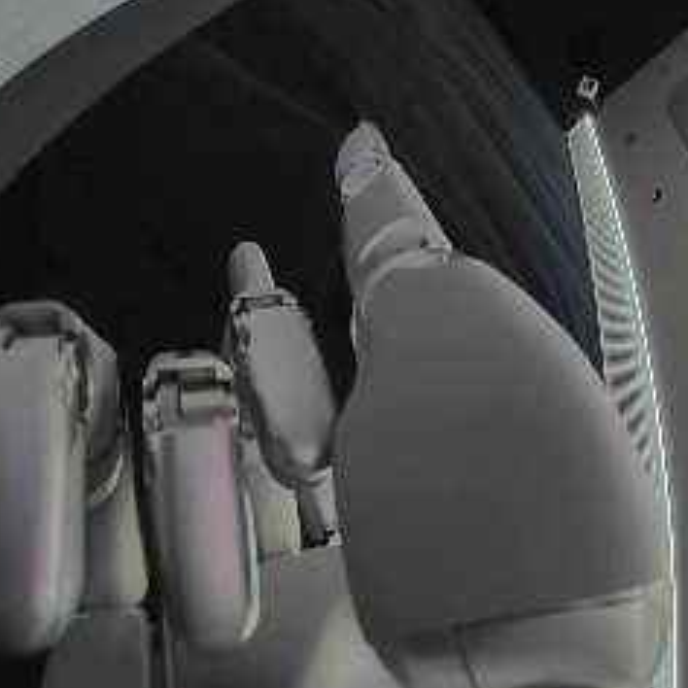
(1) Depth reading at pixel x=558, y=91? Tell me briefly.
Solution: Looking through the camera, pixel x=558, y=91 is about 2.58 m away.
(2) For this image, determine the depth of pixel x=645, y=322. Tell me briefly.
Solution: The range from the camera to pixel x=645, y=322 is 1.47 m.
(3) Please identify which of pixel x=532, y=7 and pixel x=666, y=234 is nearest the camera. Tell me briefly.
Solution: Comparing pixel x=532, y=7 and pixel x=666, y=234, the smaller distance from the camera belongs to pixel x=666, y=234.
